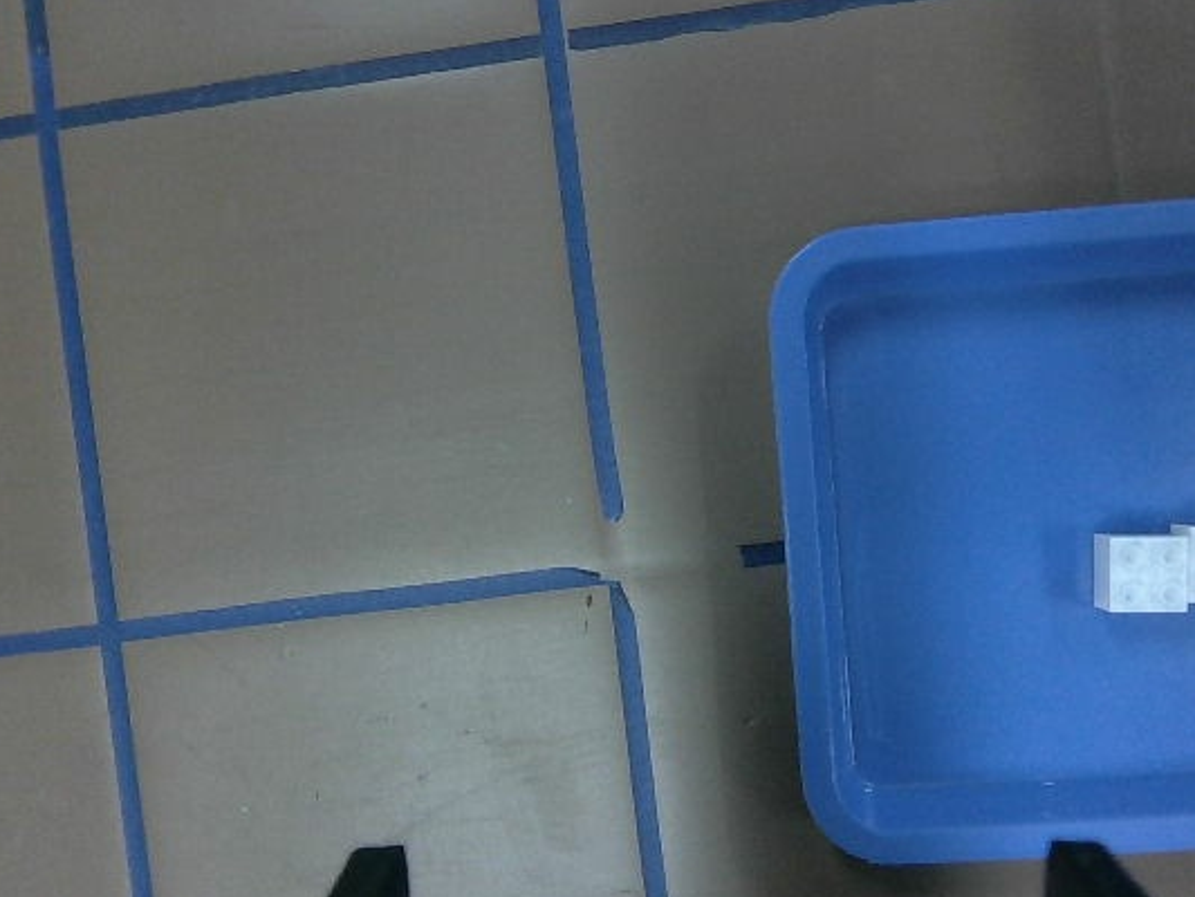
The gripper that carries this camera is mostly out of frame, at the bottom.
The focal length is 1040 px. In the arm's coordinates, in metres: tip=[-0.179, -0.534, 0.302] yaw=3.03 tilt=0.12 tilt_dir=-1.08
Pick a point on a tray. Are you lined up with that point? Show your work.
Tray: at (1007, 386)
Going straight down, the gripper lands at: (725, 600)
Gap right in the image ≈ 0.125 m
Gap up in the image ≈ 0.095 m
Image right, in the arm's axes = (cos(yaw), sin(yaw)) = (cos(3.03), sin(3.03)) = (-0.994, 0.111)
Image up, in the arm's axes = (-sin(yaw), cos(yaw)) = (-0.111, -0.994)
Move = gap right × image right + gap up × image up = 0.125 × (-0.994, 0.111) + 0.095 × (-0.111, -0.994) = (-0.135, -0.081) m
Goal = tip + move = (-0.179, -0.534) + (-0.135, -0.081) = (-0.314, -0.615) m
Distance to move = √((-0.135)² + (-0.081)²) = 0.157 m
Lined up (within 0.02 m)? 0.157 ≥ 0.02, so no
